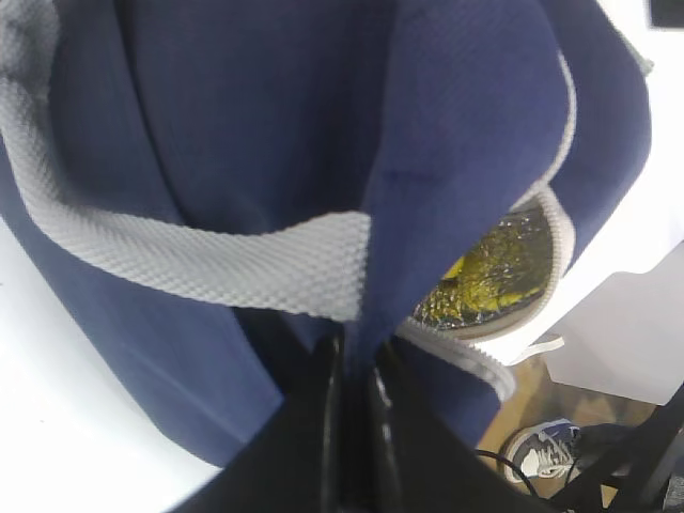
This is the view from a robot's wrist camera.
[INFO] camera proximity pixel x=544, y=355 vs pixel x=623, y=470: pixel x=623, y=470
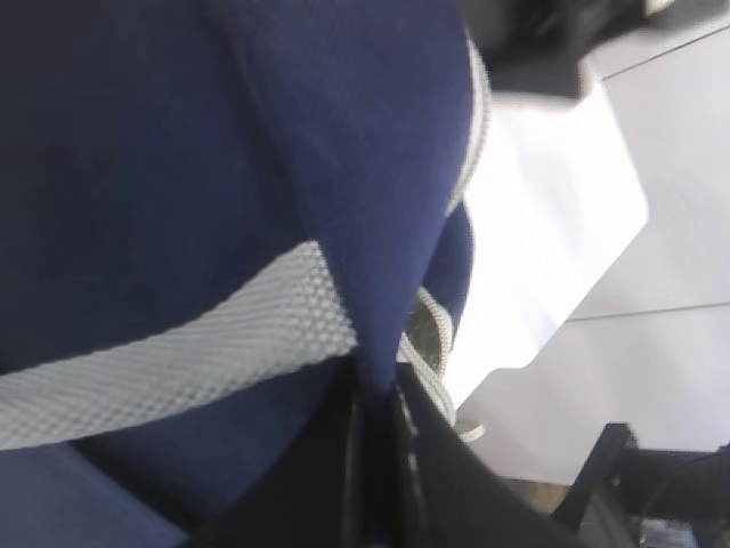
[INFO] camera proximity pixel x=618, y=364 vs pixel x=526, y=453: pixel x=618, y=364
